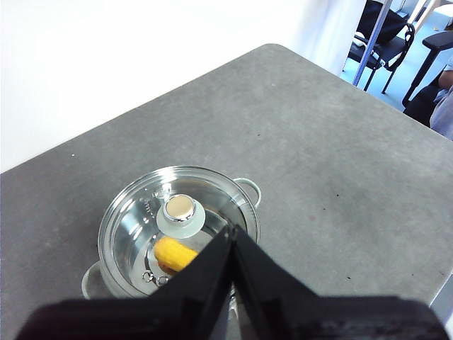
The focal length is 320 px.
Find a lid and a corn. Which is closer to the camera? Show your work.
Lid: pixel (185, 203), depth ≈ 45.3 cm
Corn: pixel (172, 254), depth ≈ 52.0 cm
Compare the depths: 45.3 < 52.0
Answer: lid
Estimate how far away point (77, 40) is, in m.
0.643
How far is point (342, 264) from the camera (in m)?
0.619
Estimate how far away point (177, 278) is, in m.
0.088
